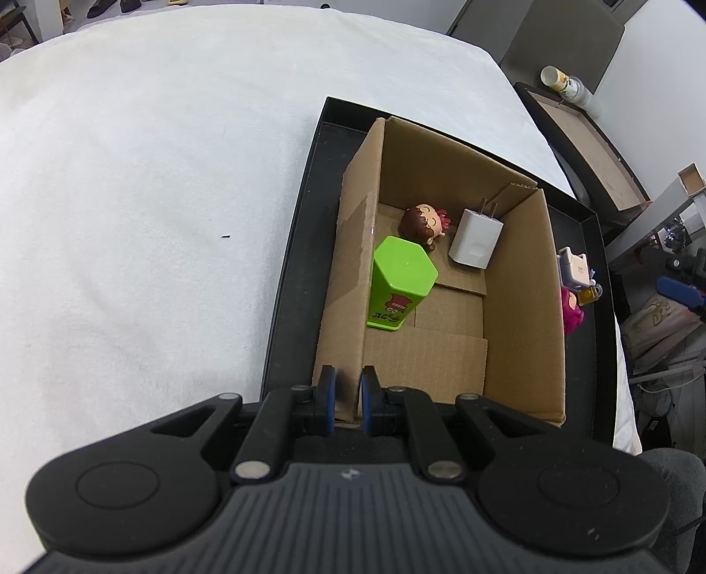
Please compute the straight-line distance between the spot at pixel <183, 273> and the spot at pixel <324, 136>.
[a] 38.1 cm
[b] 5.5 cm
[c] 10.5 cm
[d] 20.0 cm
[d]
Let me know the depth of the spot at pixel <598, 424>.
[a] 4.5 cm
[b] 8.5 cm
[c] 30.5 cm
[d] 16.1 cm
[c]
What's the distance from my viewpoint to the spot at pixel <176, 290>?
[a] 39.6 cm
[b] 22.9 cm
[b]
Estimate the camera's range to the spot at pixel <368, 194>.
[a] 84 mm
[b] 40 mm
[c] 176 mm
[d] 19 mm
[c]
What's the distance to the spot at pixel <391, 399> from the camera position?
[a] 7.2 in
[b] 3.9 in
[b]
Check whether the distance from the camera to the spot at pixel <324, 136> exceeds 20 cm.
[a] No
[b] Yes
[b]
